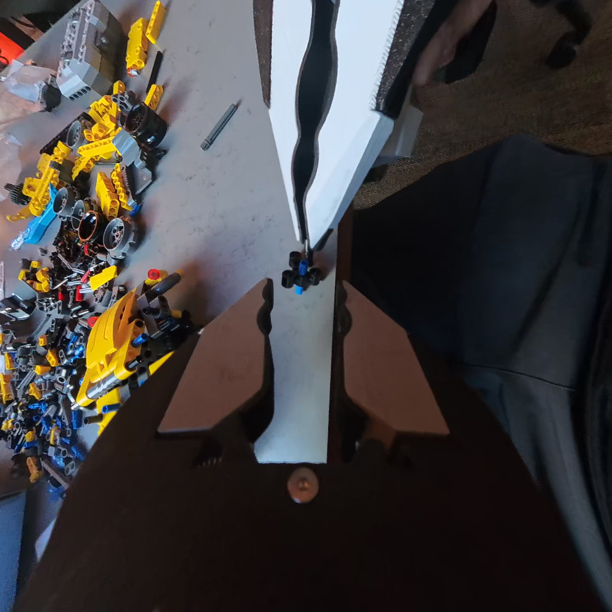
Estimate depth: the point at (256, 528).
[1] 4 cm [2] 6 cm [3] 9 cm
1
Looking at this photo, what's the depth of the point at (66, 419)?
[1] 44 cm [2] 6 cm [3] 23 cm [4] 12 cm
3
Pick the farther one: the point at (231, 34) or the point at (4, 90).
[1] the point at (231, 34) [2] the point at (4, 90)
2
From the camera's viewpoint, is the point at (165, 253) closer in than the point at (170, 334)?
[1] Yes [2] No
2
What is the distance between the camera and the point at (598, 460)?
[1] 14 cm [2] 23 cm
1
